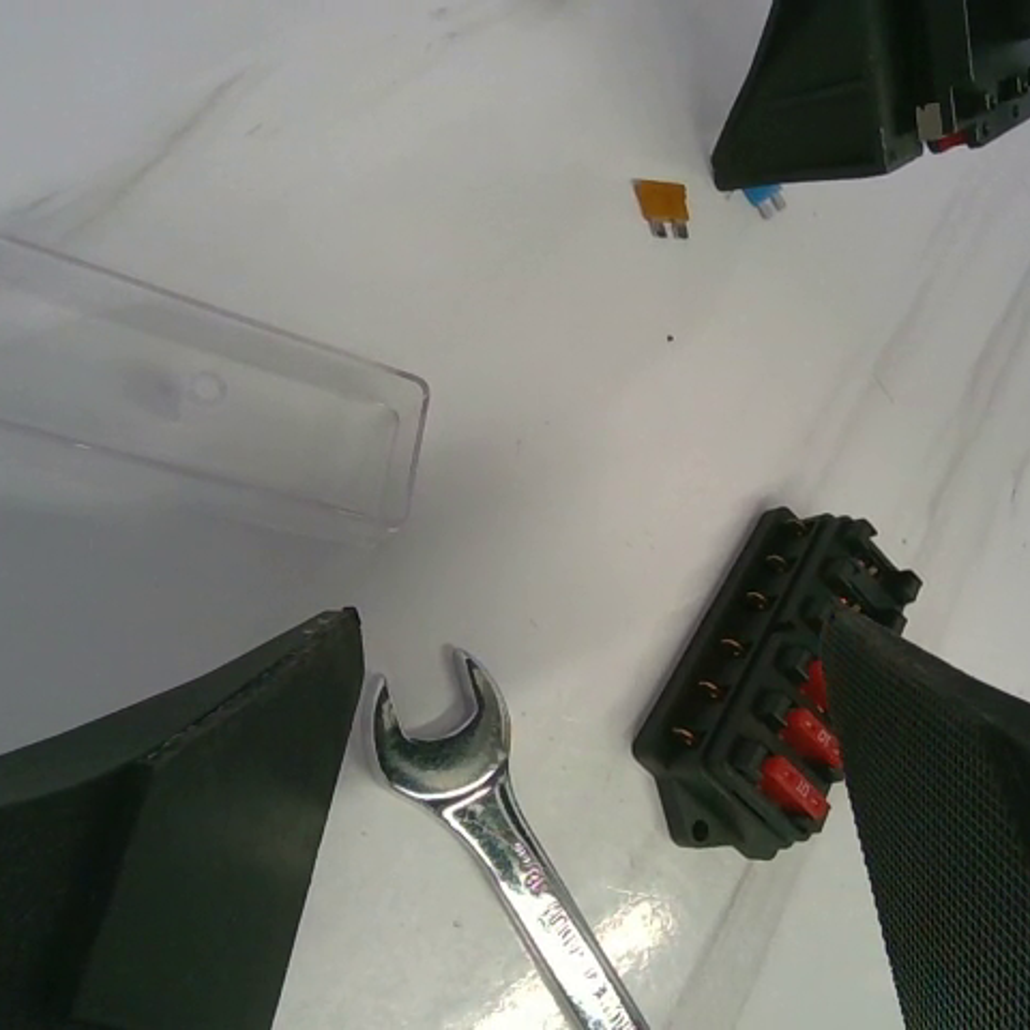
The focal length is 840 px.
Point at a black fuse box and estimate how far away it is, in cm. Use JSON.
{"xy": [734, 741], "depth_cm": 21.1}
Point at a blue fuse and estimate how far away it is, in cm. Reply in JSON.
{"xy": [764, 198], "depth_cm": 30.8}
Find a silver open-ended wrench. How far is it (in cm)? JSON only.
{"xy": [453, 773], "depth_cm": 19.2}
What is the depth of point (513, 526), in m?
0.223
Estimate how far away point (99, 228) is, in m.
0.185
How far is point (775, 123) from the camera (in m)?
0.265
